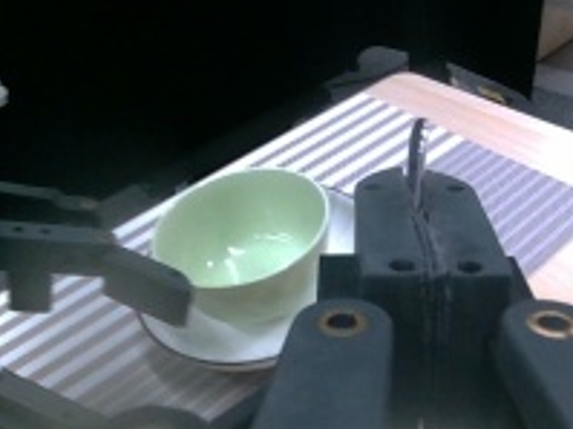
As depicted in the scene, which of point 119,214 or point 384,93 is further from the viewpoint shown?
point 119,214

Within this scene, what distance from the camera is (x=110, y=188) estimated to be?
1.527 metres

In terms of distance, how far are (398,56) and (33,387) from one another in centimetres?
181.5

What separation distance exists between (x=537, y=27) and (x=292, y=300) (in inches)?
49.11

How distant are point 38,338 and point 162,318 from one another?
0.253 metres

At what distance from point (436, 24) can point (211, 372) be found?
1.474 metres

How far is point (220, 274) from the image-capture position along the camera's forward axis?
47.0 cm

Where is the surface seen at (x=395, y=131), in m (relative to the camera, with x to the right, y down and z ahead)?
(0.109, -0.082, 0.607)

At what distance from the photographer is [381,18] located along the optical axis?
5.913 ft

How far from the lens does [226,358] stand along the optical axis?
0.413 metres

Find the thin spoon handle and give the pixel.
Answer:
(416, 148)

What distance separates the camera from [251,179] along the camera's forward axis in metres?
0.472

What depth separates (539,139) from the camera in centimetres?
54.5

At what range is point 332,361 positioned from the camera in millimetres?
64

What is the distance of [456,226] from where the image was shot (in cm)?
8.8

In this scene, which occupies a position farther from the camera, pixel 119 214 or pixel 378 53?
pixel 378 53

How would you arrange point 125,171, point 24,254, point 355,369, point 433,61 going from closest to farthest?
point 355,369 < point 24,254 < point 125,171 < point 433,61

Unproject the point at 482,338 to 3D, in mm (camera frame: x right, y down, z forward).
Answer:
(25, 16, 78)
